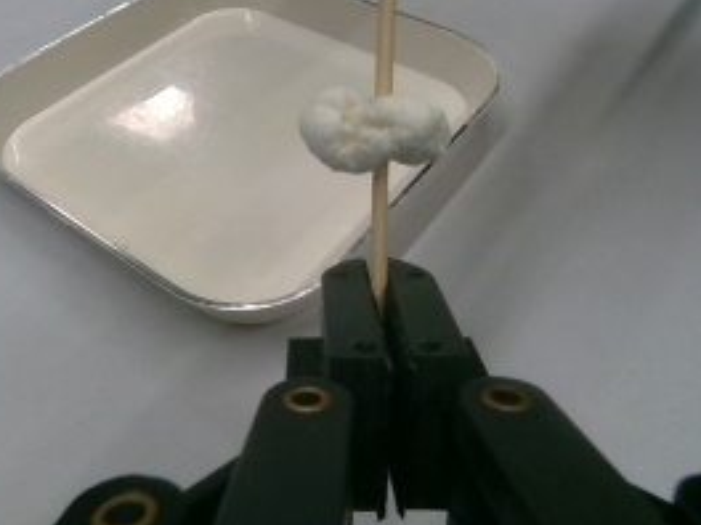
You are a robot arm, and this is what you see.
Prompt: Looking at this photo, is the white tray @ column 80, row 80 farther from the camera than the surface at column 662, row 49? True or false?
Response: False

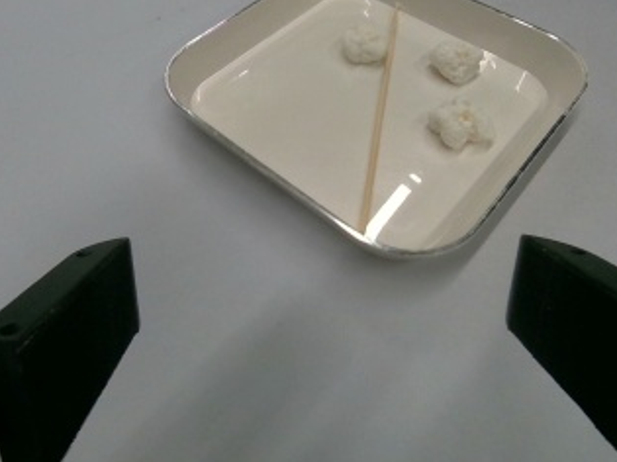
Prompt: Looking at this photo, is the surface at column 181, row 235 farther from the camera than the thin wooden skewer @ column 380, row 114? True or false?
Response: False

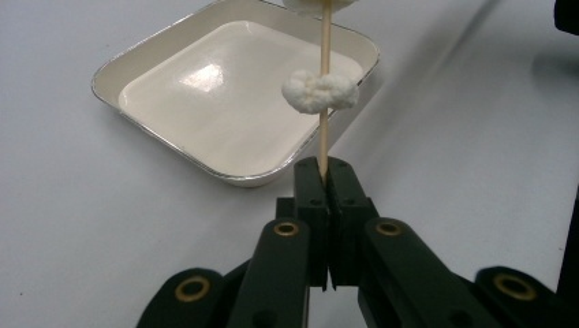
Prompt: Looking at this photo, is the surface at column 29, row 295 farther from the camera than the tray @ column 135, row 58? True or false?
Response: False

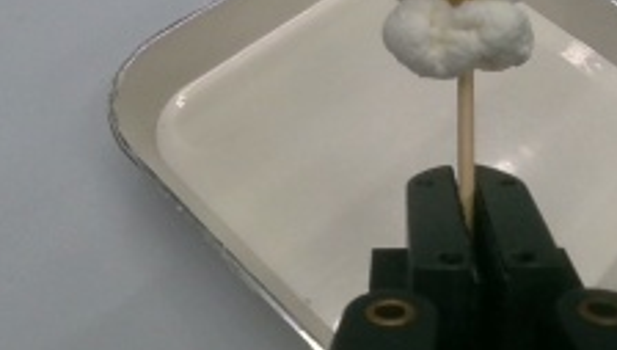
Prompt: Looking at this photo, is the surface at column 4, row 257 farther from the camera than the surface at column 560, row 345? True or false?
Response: True

